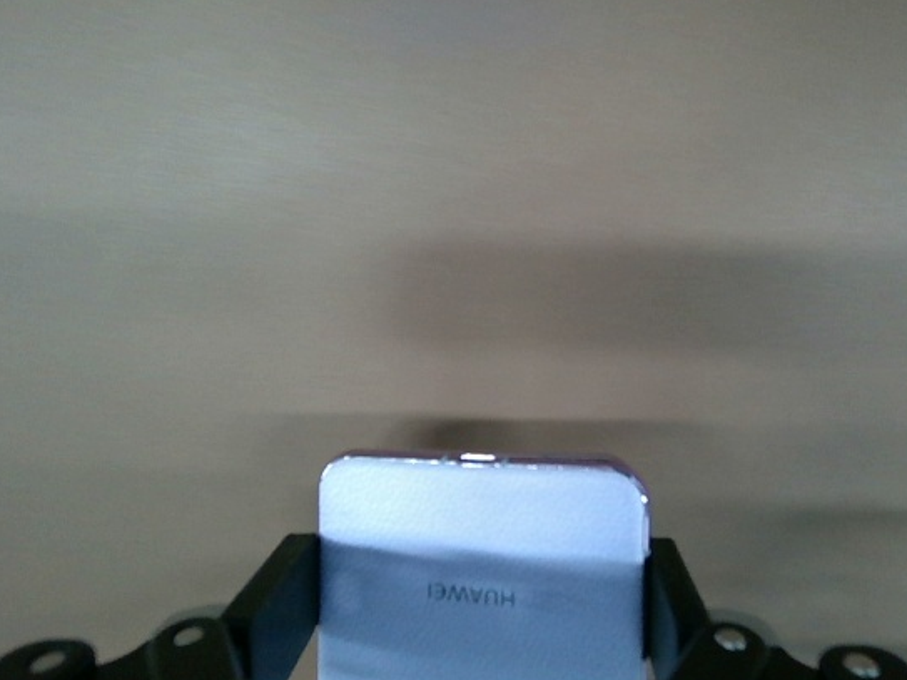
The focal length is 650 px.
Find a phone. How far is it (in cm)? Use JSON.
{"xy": [481, 575], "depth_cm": 14.4}
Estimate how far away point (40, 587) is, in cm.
19.9
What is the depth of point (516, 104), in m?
0.180
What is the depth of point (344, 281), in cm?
18.7
